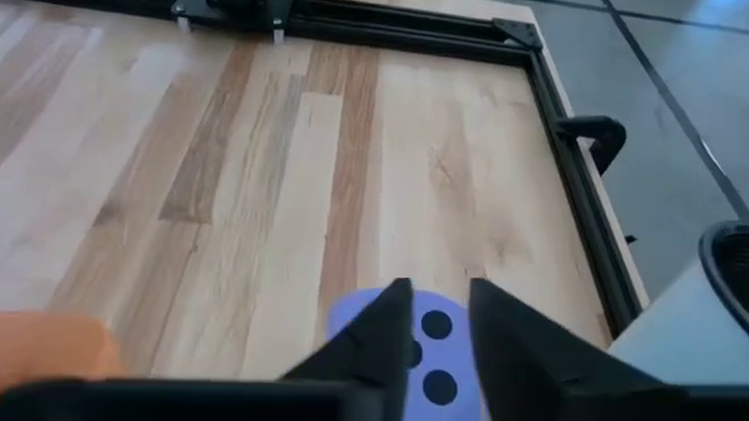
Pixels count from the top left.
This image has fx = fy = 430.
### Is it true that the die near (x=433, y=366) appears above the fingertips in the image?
no

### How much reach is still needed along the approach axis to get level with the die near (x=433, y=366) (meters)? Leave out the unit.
0.079

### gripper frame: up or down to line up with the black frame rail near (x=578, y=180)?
down

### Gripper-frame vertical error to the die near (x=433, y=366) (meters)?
0.087 down

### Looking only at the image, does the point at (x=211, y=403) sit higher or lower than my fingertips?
lower

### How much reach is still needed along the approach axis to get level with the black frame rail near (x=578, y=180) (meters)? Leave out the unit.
0.309

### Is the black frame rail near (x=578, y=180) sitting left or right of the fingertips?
right

